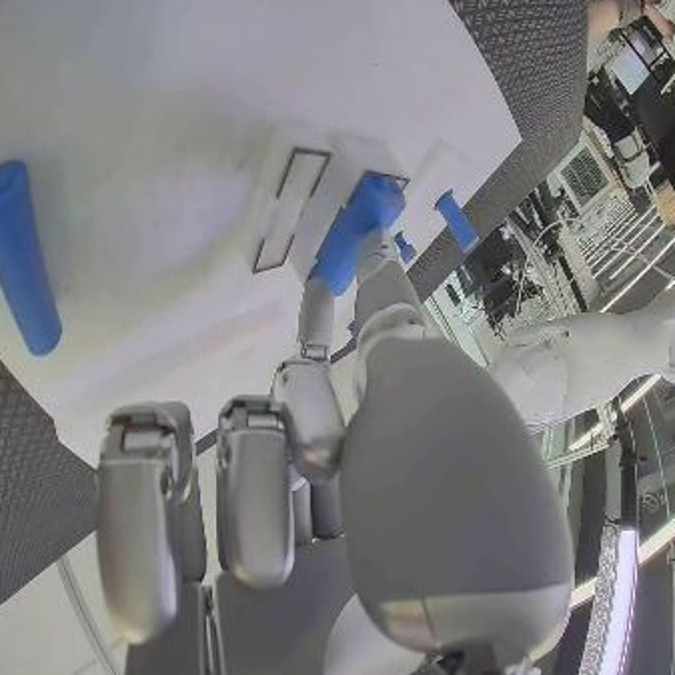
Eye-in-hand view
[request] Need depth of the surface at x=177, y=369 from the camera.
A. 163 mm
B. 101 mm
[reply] A
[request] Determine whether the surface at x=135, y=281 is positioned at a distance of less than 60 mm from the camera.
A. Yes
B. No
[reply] B
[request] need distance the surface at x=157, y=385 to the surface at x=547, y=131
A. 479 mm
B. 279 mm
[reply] A
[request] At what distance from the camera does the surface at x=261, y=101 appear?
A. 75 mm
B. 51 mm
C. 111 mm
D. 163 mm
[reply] A
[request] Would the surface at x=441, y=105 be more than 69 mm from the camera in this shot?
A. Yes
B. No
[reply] A
